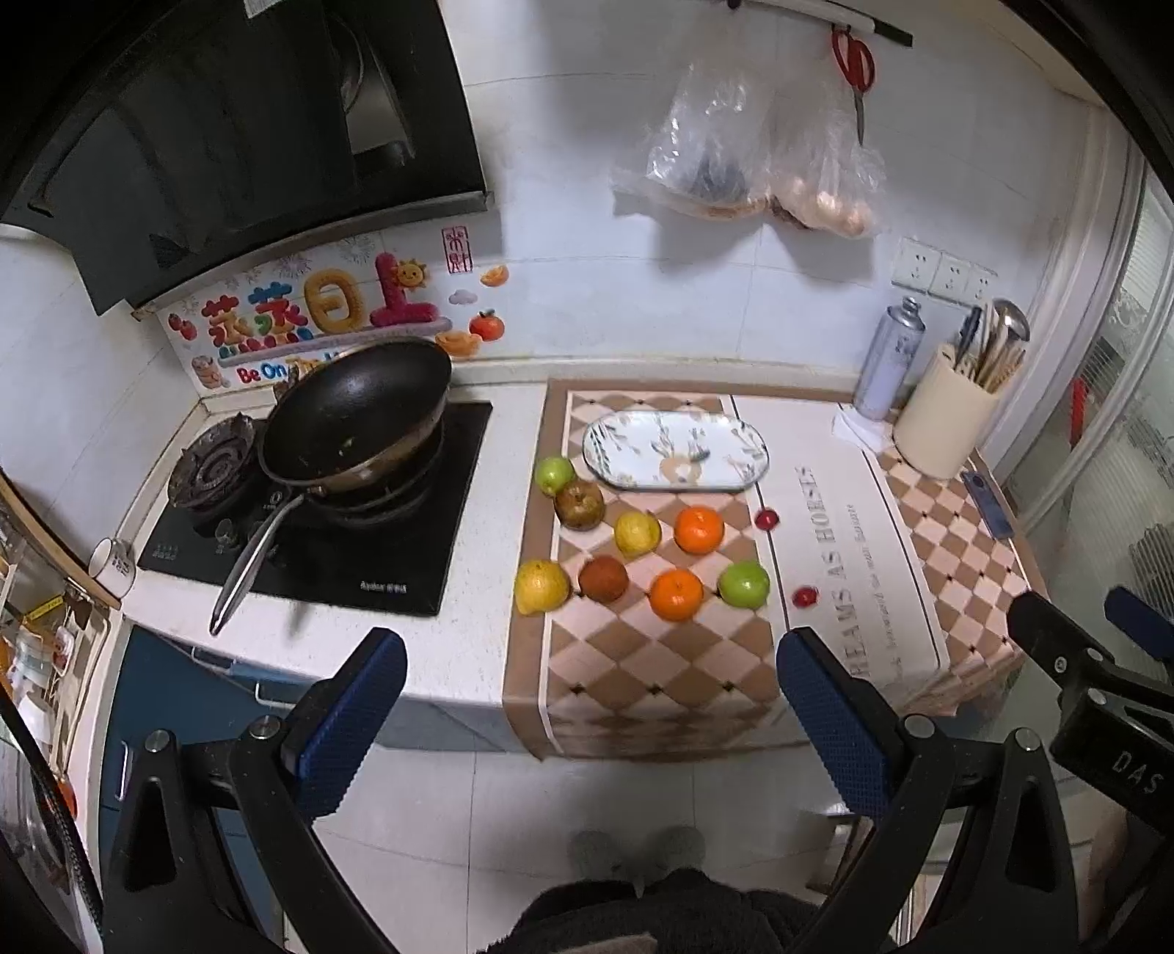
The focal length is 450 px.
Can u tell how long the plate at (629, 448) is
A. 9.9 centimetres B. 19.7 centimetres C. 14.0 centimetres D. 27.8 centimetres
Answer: D
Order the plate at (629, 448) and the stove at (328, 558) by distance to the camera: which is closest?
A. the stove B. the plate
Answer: A
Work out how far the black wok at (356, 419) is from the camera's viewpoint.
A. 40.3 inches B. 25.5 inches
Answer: B
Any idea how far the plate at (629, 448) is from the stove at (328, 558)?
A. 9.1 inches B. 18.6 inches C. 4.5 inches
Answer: B
